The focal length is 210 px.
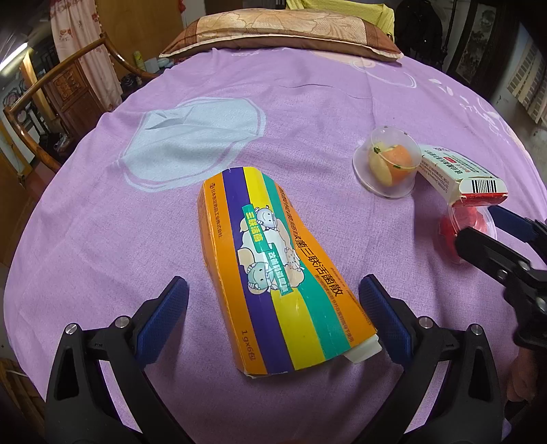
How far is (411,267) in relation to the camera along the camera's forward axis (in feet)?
0.375

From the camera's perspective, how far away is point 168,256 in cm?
12.0

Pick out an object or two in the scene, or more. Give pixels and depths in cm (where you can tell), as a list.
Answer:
- wooden chair (70, 85)
- peel cup (388, 166): 12.6 cm
- purple bedsheet (103, 222): 13.2 cm

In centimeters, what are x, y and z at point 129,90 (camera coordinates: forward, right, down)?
(115.8, -116.7, -104.0)

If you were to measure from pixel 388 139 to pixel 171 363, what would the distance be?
0.668 feet

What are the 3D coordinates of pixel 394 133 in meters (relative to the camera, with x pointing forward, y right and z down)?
(0.134, 0.092, -0.066)

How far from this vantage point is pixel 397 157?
12.4 centimetres

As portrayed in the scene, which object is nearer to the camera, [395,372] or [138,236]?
[395,372]

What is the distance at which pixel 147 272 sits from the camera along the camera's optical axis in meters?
0.114

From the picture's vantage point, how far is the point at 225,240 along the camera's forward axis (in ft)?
0.313

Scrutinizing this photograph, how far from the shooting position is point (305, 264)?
92mm

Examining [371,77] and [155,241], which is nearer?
[155,241]

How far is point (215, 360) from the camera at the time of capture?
9.0cm

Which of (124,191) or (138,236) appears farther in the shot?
(124,191)

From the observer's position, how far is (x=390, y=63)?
1.165ft

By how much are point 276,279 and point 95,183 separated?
20.2cm

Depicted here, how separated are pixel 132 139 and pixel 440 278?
0.311 metres

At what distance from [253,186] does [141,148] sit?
14.9 cm
